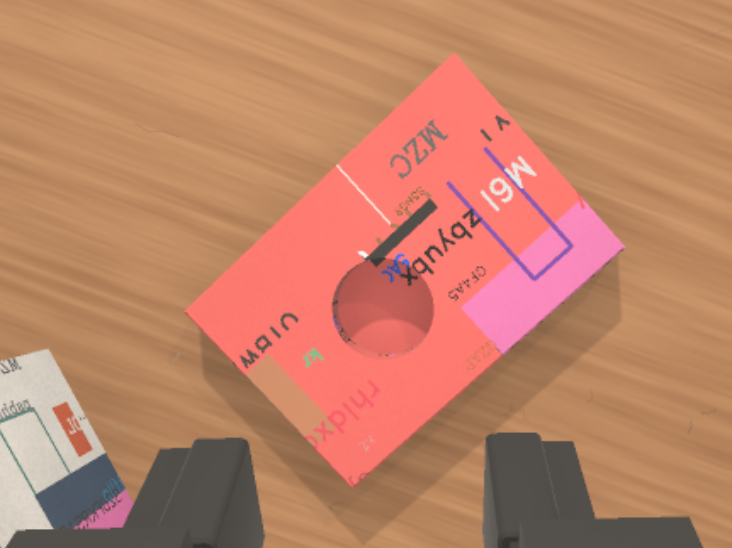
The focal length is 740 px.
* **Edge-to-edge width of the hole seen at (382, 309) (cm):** 2
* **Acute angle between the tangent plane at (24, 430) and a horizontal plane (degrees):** 90
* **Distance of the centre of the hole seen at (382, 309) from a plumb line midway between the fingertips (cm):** 3
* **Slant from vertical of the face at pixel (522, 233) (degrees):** 90
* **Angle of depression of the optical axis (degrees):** 82
